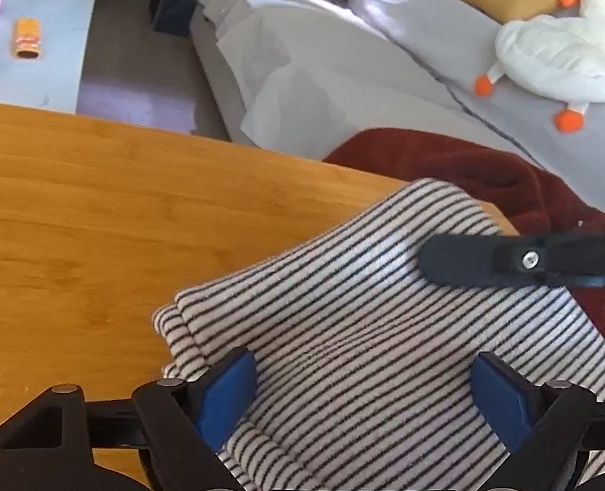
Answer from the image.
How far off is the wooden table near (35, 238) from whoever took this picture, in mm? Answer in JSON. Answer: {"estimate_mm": 219}
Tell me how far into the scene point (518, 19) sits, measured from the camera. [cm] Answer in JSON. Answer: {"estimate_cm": 132.9}
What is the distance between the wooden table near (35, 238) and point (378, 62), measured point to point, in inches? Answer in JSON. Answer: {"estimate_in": 46.5}
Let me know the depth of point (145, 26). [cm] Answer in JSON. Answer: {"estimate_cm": 207.5}
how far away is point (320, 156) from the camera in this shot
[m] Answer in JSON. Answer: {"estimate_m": 0.889}
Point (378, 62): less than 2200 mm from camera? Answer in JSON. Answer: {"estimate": true}
